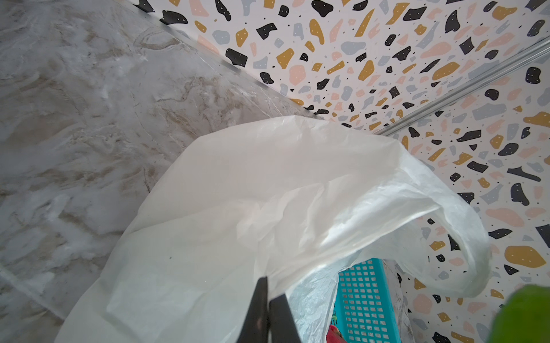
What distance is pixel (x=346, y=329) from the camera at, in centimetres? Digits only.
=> 42.1
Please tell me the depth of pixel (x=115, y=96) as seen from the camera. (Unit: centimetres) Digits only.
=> 29.5
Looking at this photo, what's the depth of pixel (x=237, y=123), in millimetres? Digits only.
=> 433
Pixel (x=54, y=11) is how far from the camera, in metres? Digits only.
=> 0.282
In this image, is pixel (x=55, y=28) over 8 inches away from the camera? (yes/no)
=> Yes
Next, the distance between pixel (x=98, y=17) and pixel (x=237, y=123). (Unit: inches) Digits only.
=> 10.7
